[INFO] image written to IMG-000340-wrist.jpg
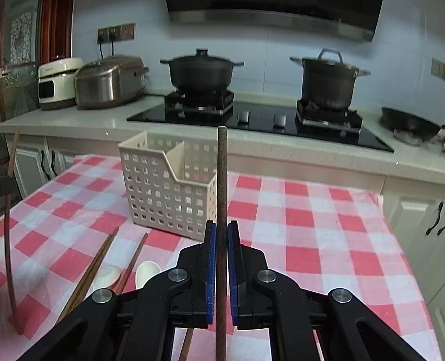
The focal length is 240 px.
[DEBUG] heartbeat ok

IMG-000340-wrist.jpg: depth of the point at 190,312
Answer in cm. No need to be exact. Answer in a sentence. Along the camera's viewing axis, the point at 190,312 is 7 centimetres out.
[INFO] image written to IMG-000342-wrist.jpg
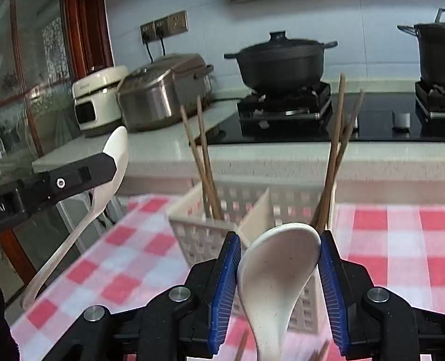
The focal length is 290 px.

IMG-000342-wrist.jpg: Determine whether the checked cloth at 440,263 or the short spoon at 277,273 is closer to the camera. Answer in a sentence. The nearer to the camera, of the checked cloth at 440,263 and the short spoon at 277,273, is the short spoon.
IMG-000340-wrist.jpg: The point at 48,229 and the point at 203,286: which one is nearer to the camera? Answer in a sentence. Of the point at 48,229 and the point at 203,286, the one in front from the camera's view is the point at 203,286.
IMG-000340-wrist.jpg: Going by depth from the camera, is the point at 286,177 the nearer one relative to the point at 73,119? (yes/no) Yes
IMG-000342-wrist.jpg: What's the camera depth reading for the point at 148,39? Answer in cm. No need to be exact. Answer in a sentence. The camera is separated from the point at 148,39 by 116 centimetres.
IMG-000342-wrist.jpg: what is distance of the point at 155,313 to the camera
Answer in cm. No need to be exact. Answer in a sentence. The image puts the point at 155,313 at a depth of 7 centimetres.
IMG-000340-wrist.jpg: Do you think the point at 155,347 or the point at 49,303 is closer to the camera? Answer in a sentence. Of the point at 155,347 and the point at 49,303, the shallower in depth is the point at 155,347.
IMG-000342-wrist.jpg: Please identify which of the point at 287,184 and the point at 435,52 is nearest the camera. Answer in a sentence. Between the point at 287,184 and the point at 435,52, the one more in the foreground is the point at 287,184.
